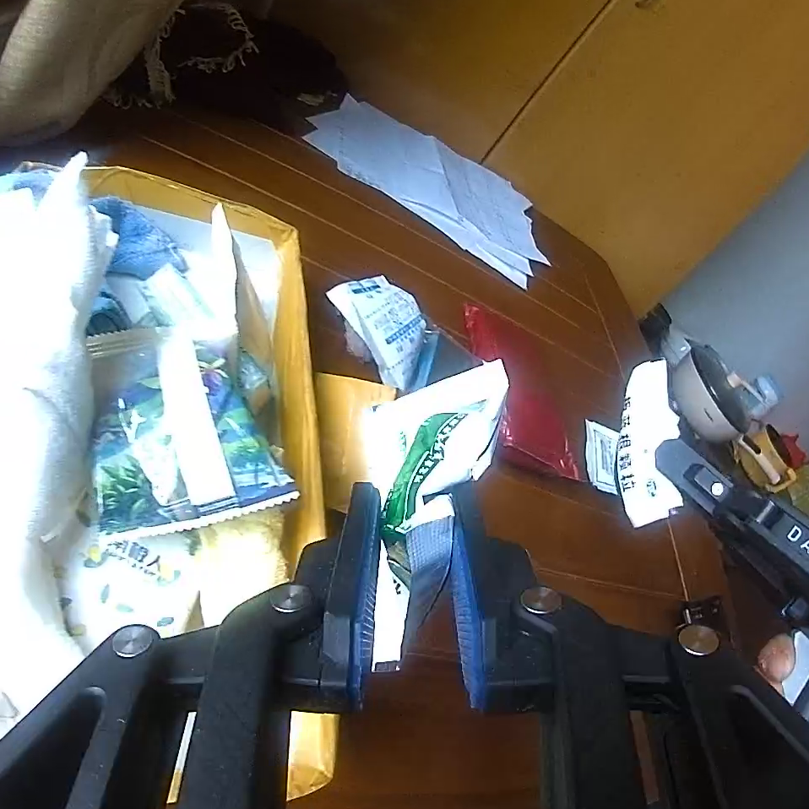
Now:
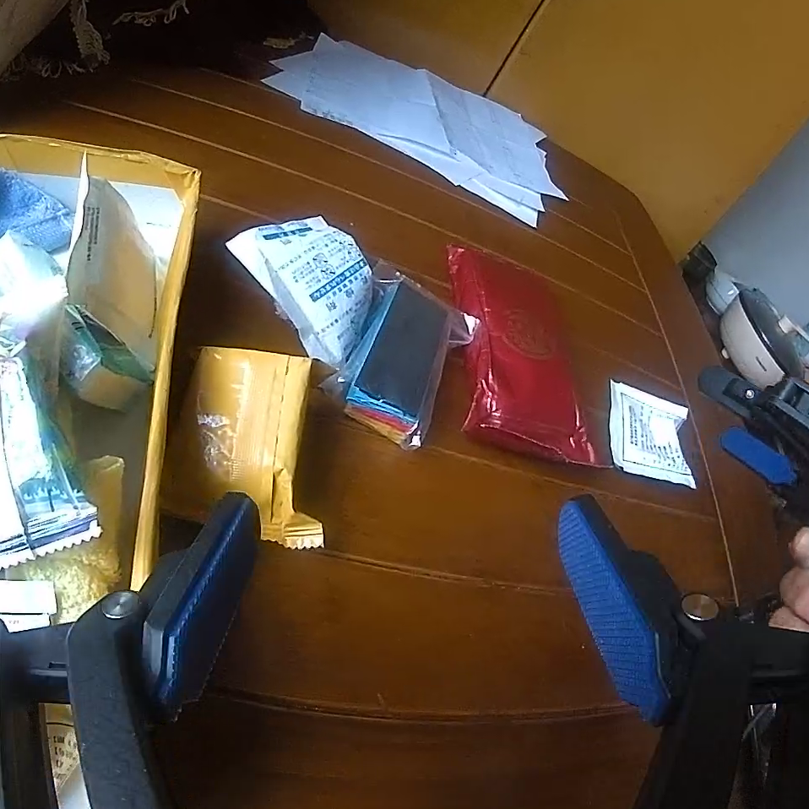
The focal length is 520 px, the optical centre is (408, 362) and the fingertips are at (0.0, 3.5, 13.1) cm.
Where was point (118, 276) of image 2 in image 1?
[249, 311]
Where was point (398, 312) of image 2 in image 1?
[442, 356]
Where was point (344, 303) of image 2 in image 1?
[407, 347]
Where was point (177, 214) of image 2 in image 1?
[276, 262]
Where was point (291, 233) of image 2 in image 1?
[369, 289]
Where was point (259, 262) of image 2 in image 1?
[352, 311]
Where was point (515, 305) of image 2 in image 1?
[517, 356]
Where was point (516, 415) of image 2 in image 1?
[523, 439]
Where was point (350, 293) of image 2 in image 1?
[412, 340]
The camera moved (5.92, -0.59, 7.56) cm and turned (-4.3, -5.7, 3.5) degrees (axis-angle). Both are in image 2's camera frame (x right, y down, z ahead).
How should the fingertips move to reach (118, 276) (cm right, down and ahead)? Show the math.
Match in image 1: (249, 311)
Lens distortion: too large to triangulate
Estimated depth: about 18.1 cm
Right of the camera: about -11.5 cm
Down from the camera: about -3.4 cm
From the fingertips = (right, down, depth) - fingertips = (-11.5, -3.4, 18.1) - (0.0, 3.5, 13.1) = (-11.5, -6.9, 5.0) cm
If I closed now, would that point be between the fingertips? no
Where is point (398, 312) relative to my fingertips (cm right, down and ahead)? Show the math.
Match in image 1: (442, 356)
Lens distortion: small
Corrected for the turn = (442, 356) rotated by (4.3, 5.7, -3.5) degrees = (493, 313)
Disparity in x = 493 - 398 = 95 px
Pixels from centre = 493 - 408 = 85 px
Depth = (focal length * move right - pixels from centre * move ahead) / disparity = (520 * 5.92 - 85 * 7.56) / 95 = (3078.4 - 642.6) / 95 = 2435.8 / 95 = 25.6 cm
Right of the camera = (x - centre x) * depth / focal length = (398 - 408) * 25.6 / 520 = -0.5 cm
Down from the camera = (y - centre y) * depth / focal length = (312 - 362) * 25.6 / 520 = -2.5 cm
From the fingertips = (right, down, depth) - fingertips = (-0.5, -2.5, 25.6) - (0.0, 3.5, 13.1) = (-0.5, -6.0, 12.5) cm
If I closed now, would that point be between the fingertips? no
